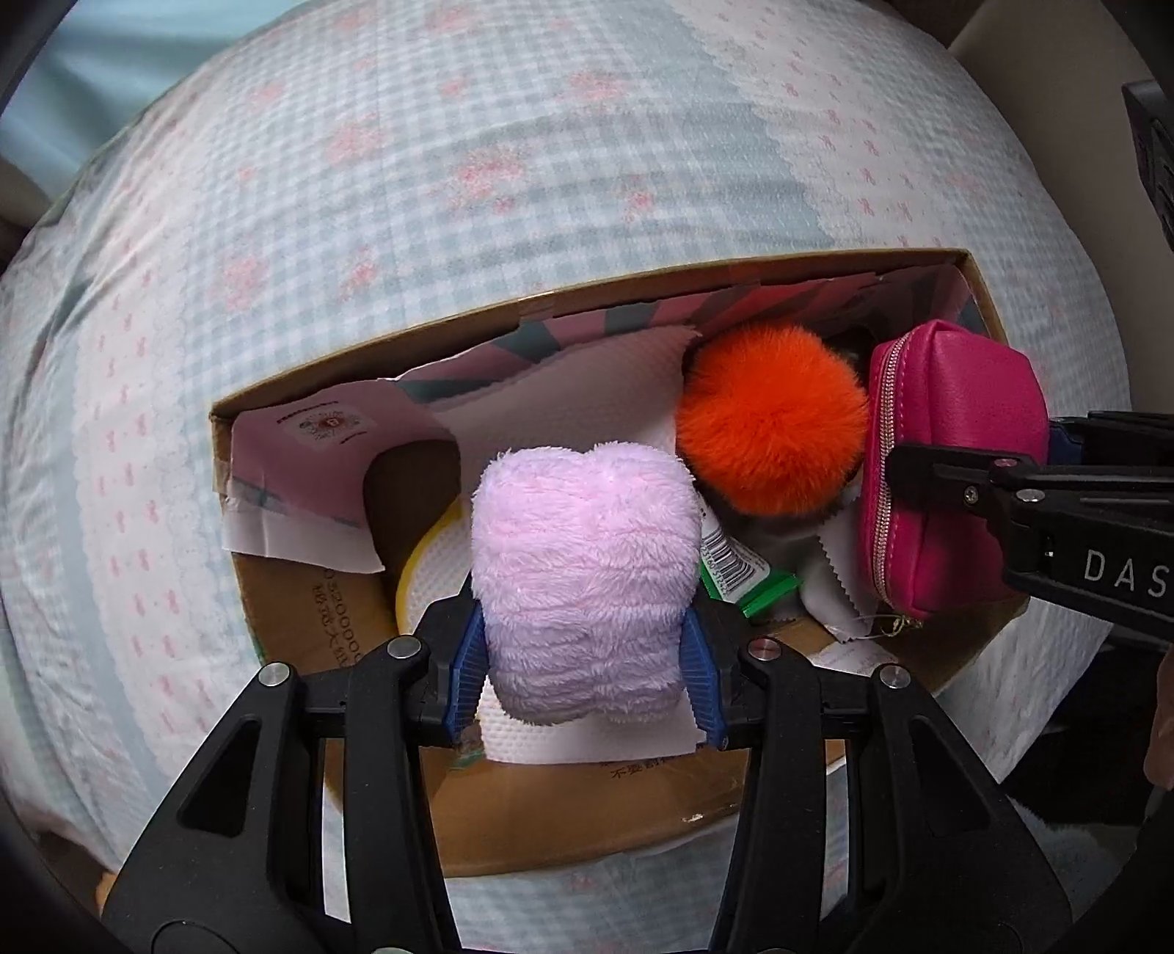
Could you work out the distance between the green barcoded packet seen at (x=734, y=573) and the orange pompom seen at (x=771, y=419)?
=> 65 mm
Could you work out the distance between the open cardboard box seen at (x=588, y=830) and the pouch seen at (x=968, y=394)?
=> 188 mm
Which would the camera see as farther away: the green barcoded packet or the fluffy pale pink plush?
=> the green barcoded packet
